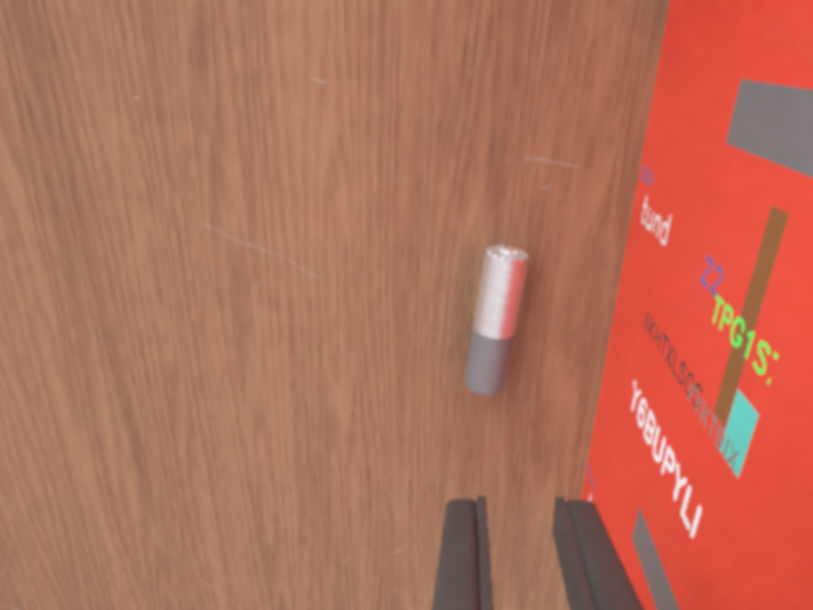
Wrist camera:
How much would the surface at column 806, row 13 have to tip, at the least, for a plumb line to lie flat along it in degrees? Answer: 0
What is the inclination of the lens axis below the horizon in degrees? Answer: 65
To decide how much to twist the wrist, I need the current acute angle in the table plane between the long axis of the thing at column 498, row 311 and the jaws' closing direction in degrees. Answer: 83
